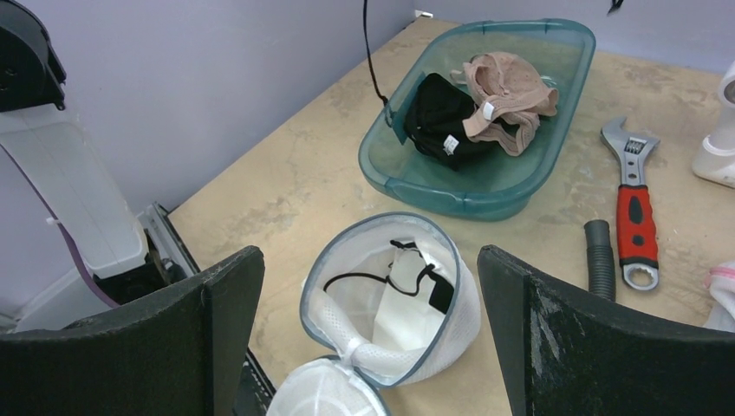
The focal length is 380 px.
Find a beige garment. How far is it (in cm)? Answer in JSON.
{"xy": [511, 94], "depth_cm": 52.9}
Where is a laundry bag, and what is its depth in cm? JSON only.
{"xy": [389, 309], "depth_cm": 43.6}
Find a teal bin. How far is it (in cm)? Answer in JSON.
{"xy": [450, 198], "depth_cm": 42.3}
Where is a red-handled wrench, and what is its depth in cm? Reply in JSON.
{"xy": [631, 146], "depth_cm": 46.9}
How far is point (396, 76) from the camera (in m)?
0.747
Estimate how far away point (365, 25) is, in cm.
84.1
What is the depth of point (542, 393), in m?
0.094
